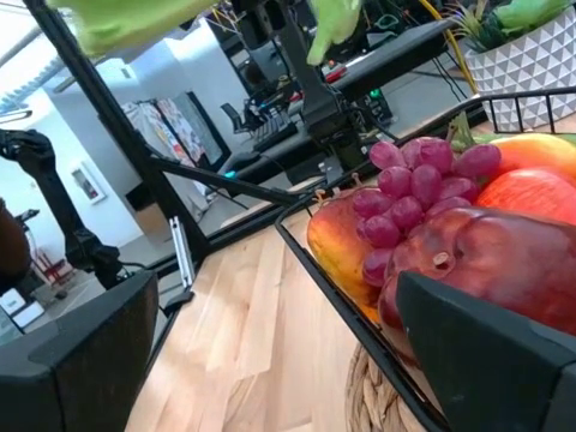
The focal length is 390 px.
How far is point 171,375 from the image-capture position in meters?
0.474

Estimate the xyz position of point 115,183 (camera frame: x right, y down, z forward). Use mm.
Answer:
(-2617, -501, 5646)

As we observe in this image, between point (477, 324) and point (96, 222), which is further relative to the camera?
point (96, 222)

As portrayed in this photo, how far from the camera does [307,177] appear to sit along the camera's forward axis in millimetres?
1074

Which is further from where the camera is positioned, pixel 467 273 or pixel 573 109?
pixel 573 109

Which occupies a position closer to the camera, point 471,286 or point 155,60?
point 471,286

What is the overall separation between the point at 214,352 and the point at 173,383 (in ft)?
0.198

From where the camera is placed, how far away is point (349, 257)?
0.850ft

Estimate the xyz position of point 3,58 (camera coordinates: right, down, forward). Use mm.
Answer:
(-3602, -2003, 4523)

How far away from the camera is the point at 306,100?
0.687 meters

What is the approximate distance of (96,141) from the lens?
543.6 cm

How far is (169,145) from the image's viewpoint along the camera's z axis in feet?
18.600

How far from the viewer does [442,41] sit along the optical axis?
100.9 cm

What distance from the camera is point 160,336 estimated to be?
58.4cm

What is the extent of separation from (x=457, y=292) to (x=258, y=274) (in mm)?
524

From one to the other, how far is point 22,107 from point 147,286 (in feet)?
20.589

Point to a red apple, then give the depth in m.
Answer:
(538, 258), 0.108 m

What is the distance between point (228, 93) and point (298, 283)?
5618mm
